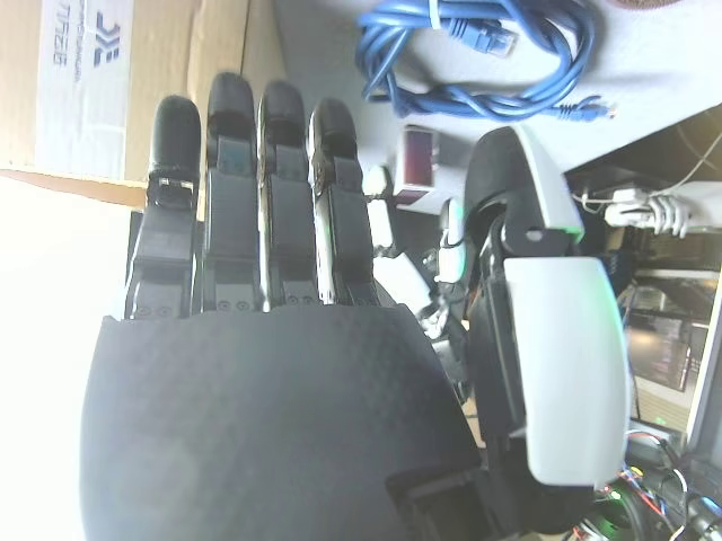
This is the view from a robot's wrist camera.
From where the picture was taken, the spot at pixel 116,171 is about 177 millimeters away.
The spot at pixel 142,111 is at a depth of 175 millimeters.
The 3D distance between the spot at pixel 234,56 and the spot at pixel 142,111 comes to 53 millimeters.
